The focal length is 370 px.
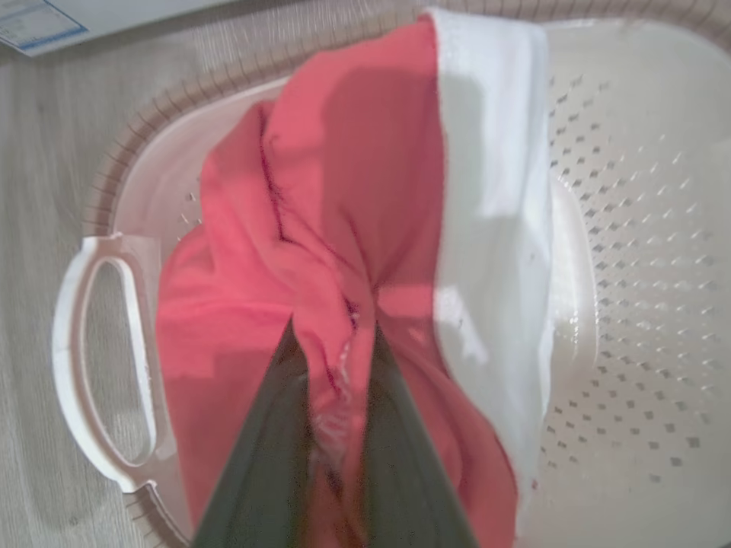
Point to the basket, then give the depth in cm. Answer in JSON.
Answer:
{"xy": [661, 228], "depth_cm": 19.9}

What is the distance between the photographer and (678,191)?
7.18 inches

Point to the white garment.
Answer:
(493, 213)

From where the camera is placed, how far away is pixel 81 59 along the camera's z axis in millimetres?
353

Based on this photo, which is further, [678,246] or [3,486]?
[3,486]

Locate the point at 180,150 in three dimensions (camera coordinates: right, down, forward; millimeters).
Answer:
(-94, -63, 183)

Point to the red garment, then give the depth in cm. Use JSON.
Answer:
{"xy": [349, 191], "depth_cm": 8.6}

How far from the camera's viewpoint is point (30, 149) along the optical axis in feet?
1.206

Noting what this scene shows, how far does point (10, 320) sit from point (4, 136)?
0.661 ft

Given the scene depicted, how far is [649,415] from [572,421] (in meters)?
0.051

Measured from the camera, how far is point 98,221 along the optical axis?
16.8cm

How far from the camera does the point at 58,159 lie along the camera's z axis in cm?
36.2

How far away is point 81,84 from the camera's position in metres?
0.355

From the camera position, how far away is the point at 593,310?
26.5 cm

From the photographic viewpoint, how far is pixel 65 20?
0.261m

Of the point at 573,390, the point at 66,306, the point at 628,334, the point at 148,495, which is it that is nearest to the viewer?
the point at 66,306

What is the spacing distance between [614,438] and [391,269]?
0.674 feet

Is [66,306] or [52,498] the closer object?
[66,306]

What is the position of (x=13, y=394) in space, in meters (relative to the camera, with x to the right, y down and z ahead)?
(-0.376, 0.130, 0.374)

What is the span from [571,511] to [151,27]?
0.497 m
